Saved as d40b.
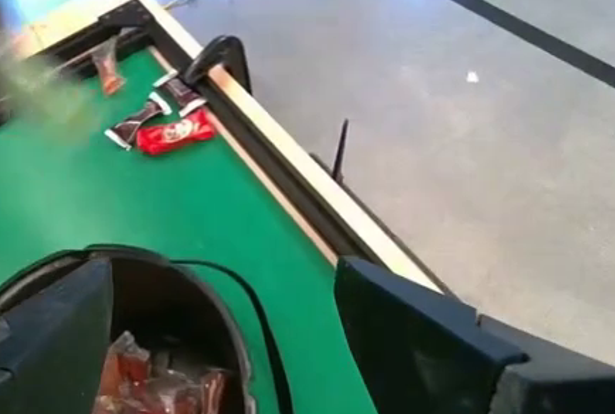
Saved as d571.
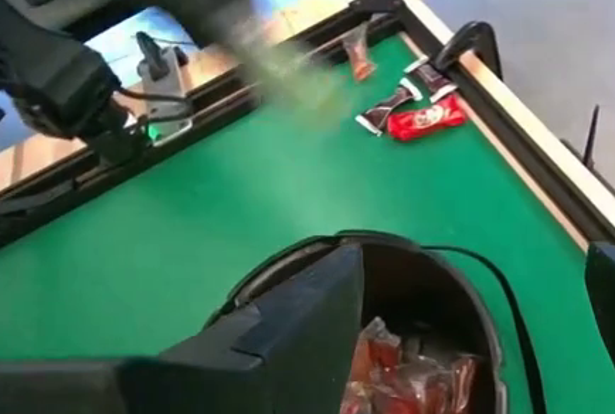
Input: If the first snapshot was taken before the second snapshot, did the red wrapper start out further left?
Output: Yes
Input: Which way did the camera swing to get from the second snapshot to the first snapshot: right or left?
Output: Right
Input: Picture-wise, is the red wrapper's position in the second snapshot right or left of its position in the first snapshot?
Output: Right
